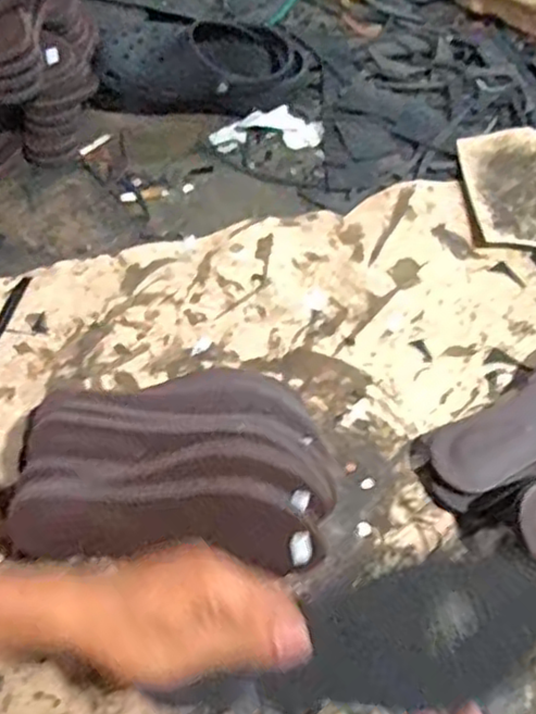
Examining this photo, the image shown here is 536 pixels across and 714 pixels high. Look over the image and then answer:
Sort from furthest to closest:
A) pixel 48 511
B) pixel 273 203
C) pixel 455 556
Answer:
pixel 273 203, pixel 455 556, pixel 48 511

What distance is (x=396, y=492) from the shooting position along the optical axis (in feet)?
2.119

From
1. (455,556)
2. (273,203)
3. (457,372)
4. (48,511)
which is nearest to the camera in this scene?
(48,511)

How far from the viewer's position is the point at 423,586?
608mm

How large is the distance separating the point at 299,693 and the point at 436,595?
142 mm

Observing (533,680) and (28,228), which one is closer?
(533,680)

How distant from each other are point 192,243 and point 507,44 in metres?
0.475

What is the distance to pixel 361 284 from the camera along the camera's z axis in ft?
2.481

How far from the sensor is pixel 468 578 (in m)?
0.609

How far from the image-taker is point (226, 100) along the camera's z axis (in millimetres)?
881

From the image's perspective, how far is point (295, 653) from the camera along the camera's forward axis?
383 millimetres

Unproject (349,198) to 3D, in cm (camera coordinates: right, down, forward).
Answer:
(9.1, -17.8, 82.1)

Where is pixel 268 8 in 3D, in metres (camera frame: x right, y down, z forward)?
(-0.001, -0.469, 0.987)

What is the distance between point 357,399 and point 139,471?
0.243 m

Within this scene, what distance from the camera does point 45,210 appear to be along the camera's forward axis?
2.760 feet

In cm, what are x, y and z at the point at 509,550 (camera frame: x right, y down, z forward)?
(20.4, 16.4, 61.3)

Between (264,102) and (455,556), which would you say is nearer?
(455,556)

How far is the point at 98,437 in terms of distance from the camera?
55.3 centimetres

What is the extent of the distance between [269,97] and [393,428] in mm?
447

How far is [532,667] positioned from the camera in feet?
1.876

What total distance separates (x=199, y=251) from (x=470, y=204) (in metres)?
0.296

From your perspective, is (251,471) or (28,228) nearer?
(251,471)

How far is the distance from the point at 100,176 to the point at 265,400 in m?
0.415
